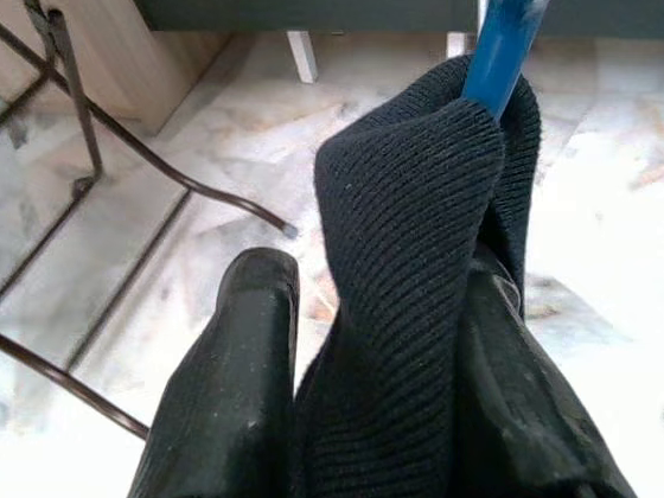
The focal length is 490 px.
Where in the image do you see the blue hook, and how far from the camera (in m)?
[506,26], 0.067 m

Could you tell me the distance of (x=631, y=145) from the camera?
0.921m

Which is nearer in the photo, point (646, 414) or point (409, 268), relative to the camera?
point (409, 268)

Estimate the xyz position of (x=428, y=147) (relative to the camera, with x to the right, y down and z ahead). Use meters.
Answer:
(0.014, -0.014, 0.067)

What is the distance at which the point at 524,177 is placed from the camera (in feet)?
0.315

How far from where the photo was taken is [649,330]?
0.739 m

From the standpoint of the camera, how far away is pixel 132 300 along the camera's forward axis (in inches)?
37.65

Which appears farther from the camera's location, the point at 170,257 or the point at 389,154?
the point at 170,257

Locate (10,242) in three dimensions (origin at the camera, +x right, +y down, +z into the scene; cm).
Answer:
(-75.7, -1.5, 110.3)

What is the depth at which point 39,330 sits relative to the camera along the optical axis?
95.7 cm

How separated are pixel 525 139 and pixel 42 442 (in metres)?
0.995

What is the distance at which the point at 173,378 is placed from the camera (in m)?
0.064

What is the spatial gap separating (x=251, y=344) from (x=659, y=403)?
0.802 metres

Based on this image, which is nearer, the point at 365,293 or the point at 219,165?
the point at 365,293

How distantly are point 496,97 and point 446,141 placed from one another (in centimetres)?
1.5

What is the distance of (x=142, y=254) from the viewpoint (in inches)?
33.76

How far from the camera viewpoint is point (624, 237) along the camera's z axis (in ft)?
2.719

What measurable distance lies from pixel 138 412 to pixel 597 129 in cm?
101.5
